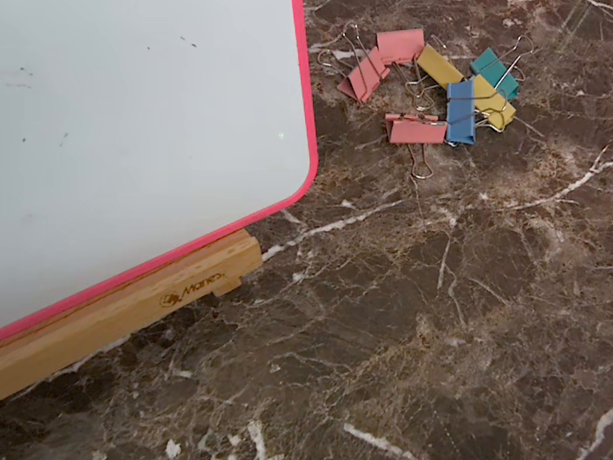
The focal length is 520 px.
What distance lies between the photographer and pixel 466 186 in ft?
1.428

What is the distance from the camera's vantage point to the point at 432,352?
14.28 inches

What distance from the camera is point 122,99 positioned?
0.863ft

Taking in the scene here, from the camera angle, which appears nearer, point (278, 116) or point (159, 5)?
point (159, 5)

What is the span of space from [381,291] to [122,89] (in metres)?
0.208

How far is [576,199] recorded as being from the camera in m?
0.444

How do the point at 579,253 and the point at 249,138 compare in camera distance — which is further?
the point at 579,253

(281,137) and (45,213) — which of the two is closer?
(45,213)

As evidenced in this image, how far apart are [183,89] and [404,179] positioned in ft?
0.697

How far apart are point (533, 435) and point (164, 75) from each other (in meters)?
0.314

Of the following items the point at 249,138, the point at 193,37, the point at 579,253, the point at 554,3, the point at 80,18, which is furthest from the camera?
the point at 554,3

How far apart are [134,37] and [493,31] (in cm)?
41.4

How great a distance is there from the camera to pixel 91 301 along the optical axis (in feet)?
1.004

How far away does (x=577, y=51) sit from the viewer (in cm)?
54.2

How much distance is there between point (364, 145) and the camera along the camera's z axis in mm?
440

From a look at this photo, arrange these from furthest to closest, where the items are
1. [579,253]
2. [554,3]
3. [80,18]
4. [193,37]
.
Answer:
[554,3], [579,253], [193,37], [80,18]

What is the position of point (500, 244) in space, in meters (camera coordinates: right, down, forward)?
(0.164, 0.011, 0.411)

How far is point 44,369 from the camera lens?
0.946ft

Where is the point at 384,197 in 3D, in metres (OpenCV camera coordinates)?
(0.065, -0.025, 0.419)

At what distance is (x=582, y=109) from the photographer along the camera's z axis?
0.500 metres

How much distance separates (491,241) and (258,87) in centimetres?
22.9

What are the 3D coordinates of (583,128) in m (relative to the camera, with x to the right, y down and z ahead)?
(0.286, -0.099, 0.487)

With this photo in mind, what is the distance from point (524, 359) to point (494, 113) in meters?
0.216
